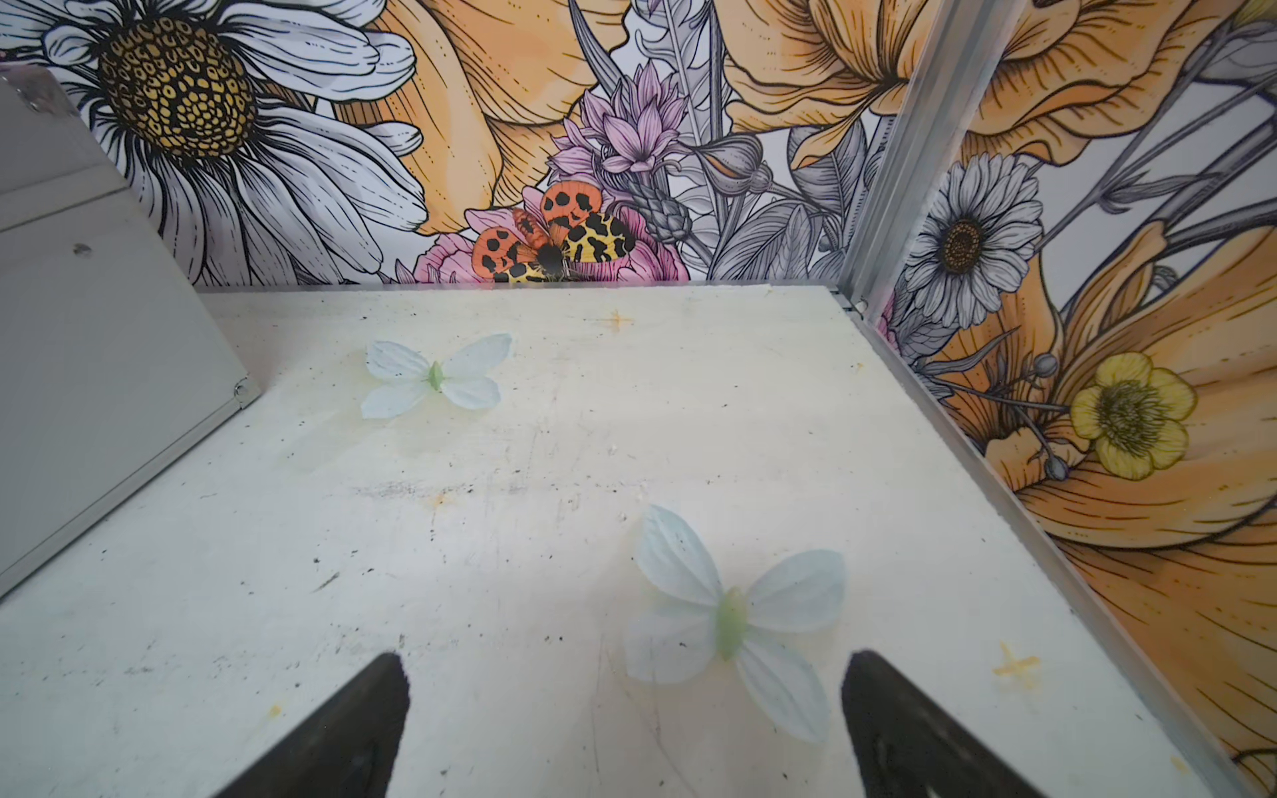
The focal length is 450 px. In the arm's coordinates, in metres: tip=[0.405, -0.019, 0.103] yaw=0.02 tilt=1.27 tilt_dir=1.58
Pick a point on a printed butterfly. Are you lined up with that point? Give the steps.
Printed butterfly: pixel (732, 616)
Where the gripper would land if lowered vertically: (615, 780)
Offset right in the picture ≈ 0.054 m
Offset up in the picture ≈ 0.057 m
Picture right, in the arm's axes = (cos(yaw), sin(yaw)) = (cos(0.02), sin(0.02)) = (1.000, 0.020)
Picture up, in the arm's axes = (-sin(yaw), cos(yaw)) = (-0.020, 1.000)
Move = offset right × picture right + offset up × picture up = 0.054 × (1.000, 0.020) + 0.057 × (-0.020, 1.000) = (0.053, 0.058) m
Target = tip + move = (0.405, -0.019) + (0.053, 0.058) = (0.458, 0.039) m
Length of the move = √(0.053² + 0.058²) = 0.079 m
Lined up (within 0.02 m)? 0.079 ≥ 0.02, so no
